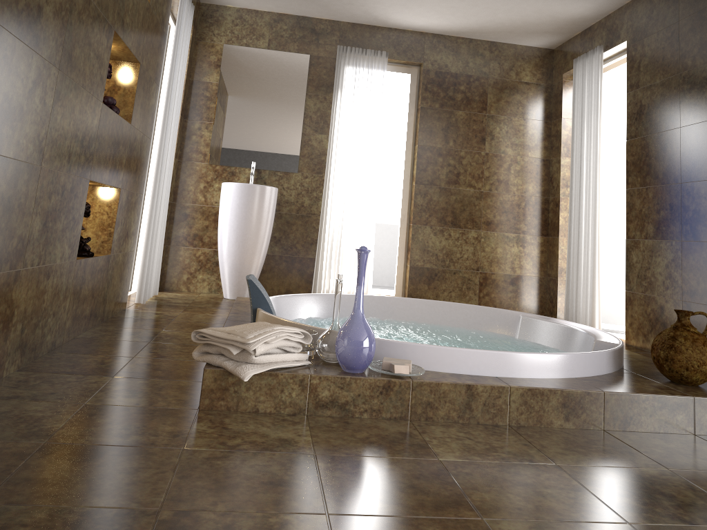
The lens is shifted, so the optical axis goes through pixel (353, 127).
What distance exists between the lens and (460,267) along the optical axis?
526 cm

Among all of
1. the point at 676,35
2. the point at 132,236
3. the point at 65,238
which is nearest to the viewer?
the point at 65,238

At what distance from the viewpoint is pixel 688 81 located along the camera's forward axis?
378 cm

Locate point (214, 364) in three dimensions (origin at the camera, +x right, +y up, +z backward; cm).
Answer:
(-44, -75, -189)

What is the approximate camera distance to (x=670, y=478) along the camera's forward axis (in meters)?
1.60

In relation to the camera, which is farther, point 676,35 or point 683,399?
point 676,35

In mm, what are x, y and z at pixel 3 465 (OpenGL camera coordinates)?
(-775, -749, -1323)

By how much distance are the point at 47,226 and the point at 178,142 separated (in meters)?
2.77

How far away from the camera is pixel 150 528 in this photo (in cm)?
111

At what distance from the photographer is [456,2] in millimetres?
4840

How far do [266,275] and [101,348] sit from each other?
250 cm

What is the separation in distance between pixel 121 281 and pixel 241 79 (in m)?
2.22

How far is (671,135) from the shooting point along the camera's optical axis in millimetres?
3881

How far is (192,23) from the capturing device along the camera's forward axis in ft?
15.5

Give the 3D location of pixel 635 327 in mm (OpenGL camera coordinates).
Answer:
(1904, -1349, -4029)

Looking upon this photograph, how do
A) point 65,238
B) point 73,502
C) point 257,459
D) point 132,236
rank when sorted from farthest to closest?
1. point 132,236
2. point 65,238
3. point 257,459
4. point 73,502

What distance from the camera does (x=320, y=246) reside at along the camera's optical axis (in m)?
5.07

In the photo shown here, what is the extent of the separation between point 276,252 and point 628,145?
290cm

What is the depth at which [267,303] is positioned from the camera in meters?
2.72

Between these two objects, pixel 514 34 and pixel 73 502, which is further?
pixel 514 34

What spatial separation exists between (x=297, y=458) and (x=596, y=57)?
4211mm

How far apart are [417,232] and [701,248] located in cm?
231

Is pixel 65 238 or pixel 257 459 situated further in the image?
pixel 65 238
